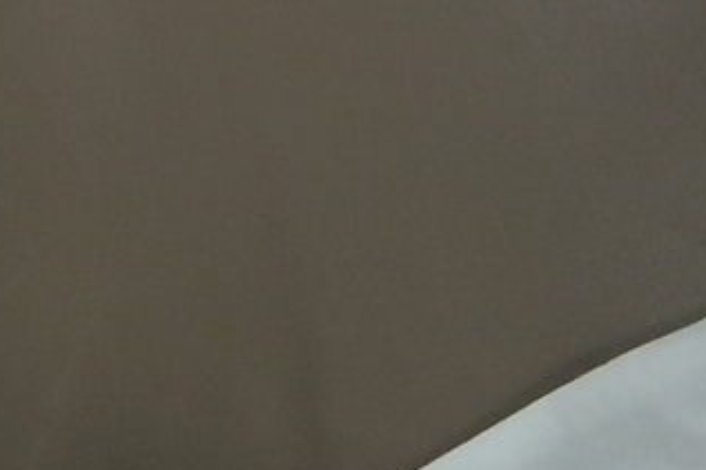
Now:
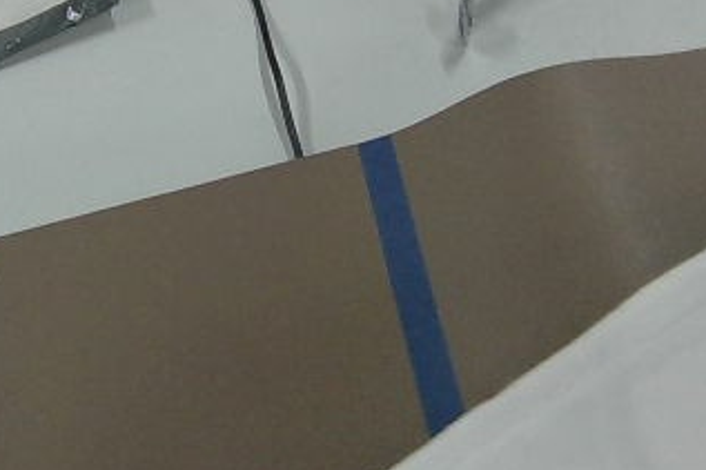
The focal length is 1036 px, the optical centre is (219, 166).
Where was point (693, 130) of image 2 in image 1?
out of view
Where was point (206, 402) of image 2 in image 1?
out of view
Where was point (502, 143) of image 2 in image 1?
out of view
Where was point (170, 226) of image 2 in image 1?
out of view
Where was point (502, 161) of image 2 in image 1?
out of view
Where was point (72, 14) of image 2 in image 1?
out of view
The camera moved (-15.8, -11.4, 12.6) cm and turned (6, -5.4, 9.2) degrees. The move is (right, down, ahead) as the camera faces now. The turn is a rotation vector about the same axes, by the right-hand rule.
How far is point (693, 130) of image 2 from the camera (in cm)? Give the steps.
Match in image 1: out of view, so can't triangulate
Depth by eye ≈ 27.8 cm
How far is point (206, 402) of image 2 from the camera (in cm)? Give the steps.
Match in image 1: out of view, so can't triangulate
Depth by eye ≈ 27.7 cm
